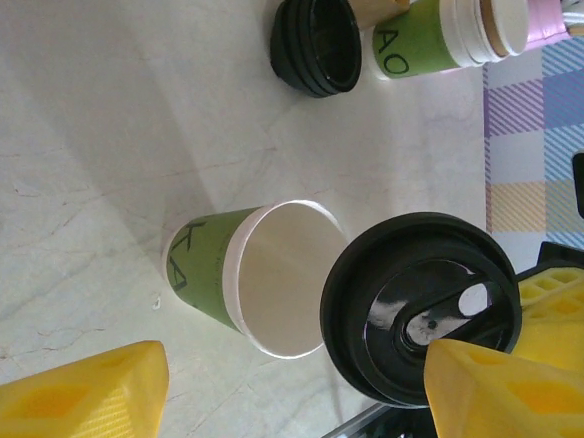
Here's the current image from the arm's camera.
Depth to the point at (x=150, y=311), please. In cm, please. 27
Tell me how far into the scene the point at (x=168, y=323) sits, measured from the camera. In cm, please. 28
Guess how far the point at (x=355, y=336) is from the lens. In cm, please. 16
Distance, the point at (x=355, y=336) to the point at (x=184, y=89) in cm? 22
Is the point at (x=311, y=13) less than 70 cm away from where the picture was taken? Yes
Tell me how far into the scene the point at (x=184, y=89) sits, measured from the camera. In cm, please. 29
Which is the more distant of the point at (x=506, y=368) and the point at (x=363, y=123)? point at (x=363, y=123)
